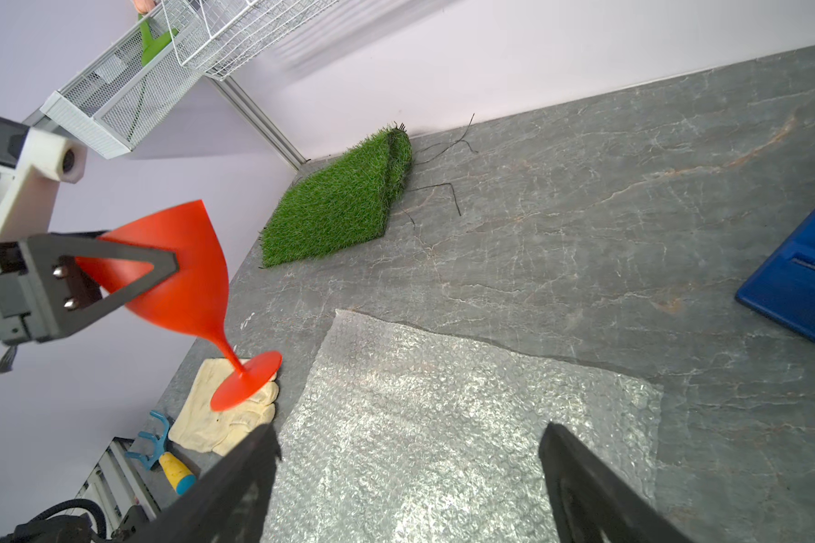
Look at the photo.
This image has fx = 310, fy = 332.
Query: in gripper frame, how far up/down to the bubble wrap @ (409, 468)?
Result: 220 millimeters down
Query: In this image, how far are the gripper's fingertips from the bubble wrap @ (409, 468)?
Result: 257 millimeters
